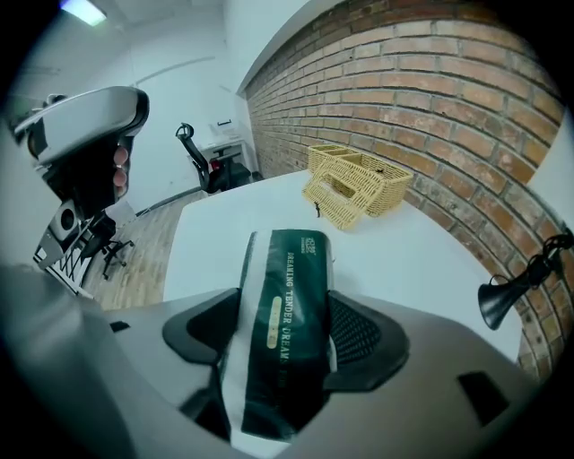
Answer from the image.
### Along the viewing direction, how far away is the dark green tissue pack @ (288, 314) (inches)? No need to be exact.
3 inches.

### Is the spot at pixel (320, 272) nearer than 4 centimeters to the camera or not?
Nope.

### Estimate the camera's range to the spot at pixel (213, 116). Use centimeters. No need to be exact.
162 centimeters.

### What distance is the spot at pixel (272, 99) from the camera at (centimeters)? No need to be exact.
94 centimeters.

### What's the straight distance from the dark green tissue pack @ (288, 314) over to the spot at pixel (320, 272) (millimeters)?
35 millimeters.

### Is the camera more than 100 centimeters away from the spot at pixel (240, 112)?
Yep.

